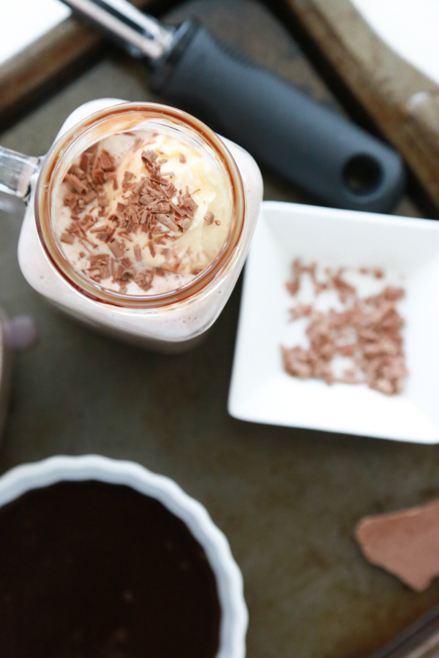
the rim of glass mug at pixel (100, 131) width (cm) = 7
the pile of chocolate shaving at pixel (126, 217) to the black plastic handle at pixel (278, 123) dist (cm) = 12
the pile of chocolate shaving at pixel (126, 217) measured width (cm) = 5
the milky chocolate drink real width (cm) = 6
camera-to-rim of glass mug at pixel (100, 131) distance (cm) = 24
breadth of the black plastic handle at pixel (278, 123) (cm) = 3
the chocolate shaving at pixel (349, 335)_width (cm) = 6
